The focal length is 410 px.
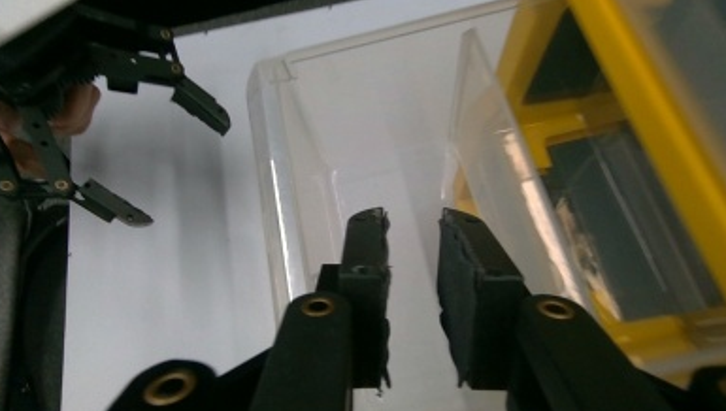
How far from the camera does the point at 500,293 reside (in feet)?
0.237

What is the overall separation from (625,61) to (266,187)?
0.349 ft

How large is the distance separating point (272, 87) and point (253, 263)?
21.2 centimetres

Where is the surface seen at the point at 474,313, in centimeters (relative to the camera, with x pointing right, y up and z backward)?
(2.0, -2.0, -7.3)

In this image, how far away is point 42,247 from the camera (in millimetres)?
379

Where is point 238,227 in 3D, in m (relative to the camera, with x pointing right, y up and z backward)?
(-0.101, -0.018, -0.335)

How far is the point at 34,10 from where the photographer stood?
0.197 m

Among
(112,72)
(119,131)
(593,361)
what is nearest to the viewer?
(593,361)

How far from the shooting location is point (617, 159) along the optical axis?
0.195 meters

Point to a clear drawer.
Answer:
[368, 146]

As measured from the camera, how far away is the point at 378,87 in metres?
0.163

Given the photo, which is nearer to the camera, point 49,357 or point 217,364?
point 217,364

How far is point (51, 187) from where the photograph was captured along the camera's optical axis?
218mm

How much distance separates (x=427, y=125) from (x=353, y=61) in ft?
0.207

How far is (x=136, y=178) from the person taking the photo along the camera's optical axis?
357 millimetres

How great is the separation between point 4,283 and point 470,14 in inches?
15.85

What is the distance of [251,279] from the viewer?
31.7 centimetres

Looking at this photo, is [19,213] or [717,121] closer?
[717,121]
